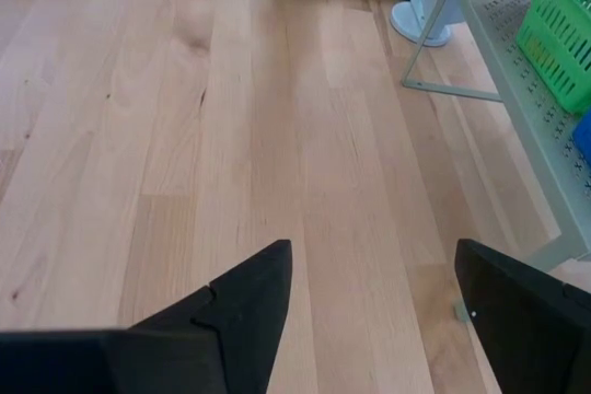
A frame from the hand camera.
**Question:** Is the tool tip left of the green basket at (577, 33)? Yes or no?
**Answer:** Yes

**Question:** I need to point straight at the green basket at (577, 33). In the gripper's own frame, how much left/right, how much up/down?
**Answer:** 0.152 metres to the right, 0.075 metres up

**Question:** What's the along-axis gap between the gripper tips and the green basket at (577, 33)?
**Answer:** 0.177 metres

